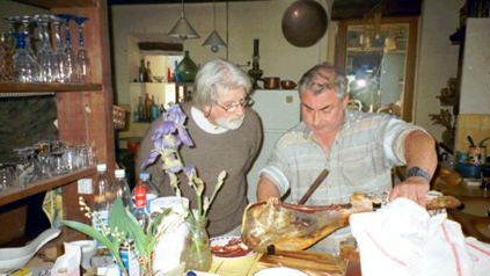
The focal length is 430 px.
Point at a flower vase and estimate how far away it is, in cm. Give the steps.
Pixel: (197, 247)
Edge pixels: (197, 222), (197, 270)
Span in the image = 270 - 222 = 48 px
True span ≈ 13.0 cm
Distance = focal length · true span / span in the image = 430 · 13.0 / 48 = 116.5 cm
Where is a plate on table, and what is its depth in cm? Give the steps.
Pixel: (229, 248)
Edge pixels: (209, 245), (255, 252)
Span in the image = √((255 - 209)² + (252 - 245)²) = 47 px
True span ≈ 14.1 cm
Distance = focal length · true span / span in the image = 430 · 14.1 / 47 = 129.0 cm
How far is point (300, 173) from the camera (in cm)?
171.6
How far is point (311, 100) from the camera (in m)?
1.606
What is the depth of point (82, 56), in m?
1.535
